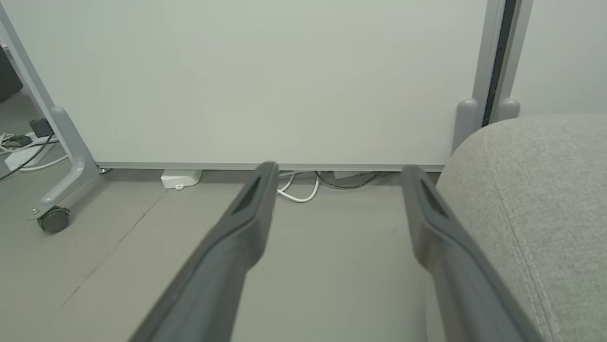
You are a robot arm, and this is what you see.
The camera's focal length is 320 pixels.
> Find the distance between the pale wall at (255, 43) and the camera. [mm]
The pale wall at (255, 43) sits about 618 mm away.
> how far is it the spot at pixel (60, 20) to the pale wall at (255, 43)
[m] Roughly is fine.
That's roughly 0.42 m.
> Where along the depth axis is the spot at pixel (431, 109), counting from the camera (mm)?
Estimated at 616 mm.
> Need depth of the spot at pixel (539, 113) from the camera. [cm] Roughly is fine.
Approximately 57 cm.
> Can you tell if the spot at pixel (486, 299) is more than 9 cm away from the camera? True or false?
False.
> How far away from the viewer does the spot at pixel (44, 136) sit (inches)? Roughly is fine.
Maybe 49 in.
